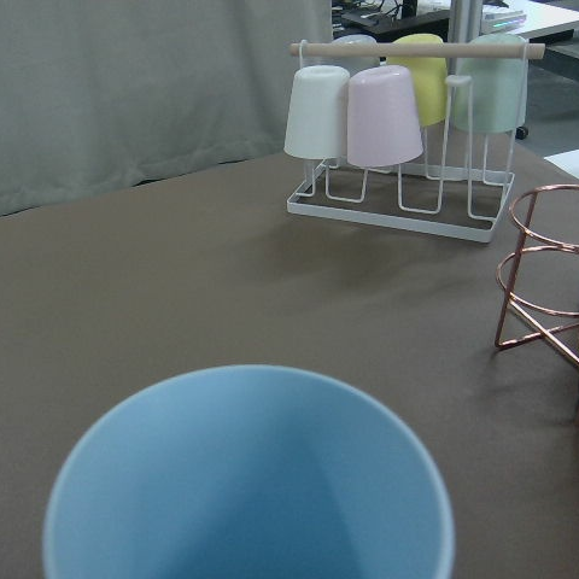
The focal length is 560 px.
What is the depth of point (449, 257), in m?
0.558
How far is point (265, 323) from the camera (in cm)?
52.4
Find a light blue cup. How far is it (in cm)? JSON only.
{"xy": [232, 471], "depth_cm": 15.9}
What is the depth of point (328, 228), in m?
0.636
